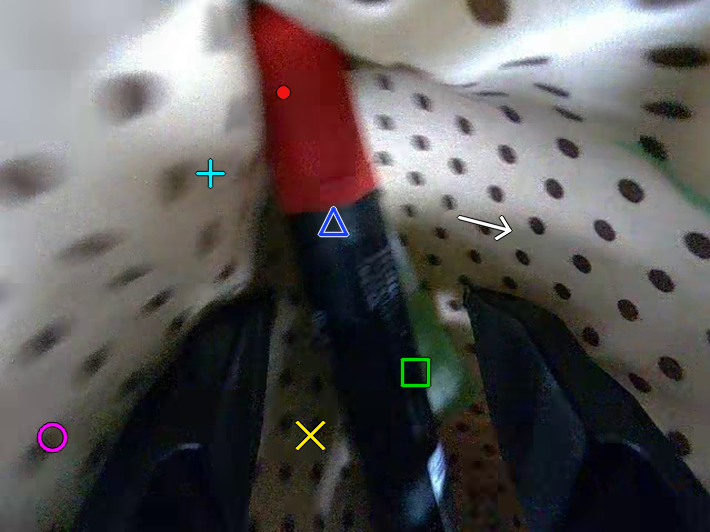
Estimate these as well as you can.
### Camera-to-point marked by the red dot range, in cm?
About 7.2cm.

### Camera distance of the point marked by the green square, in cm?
About 9.3cm.

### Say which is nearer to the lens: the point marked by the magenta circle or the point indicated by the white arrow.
The point marked by the magenta circle.

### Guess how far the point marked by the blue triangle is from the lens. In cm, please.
About 8.1cm.

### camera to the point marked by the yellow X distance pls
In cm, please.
About 10.9cm.

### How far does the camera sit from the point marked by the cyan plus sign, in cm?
About 6.5cm.

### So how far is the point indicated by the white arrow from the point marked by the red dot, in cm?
About 5.3cm.

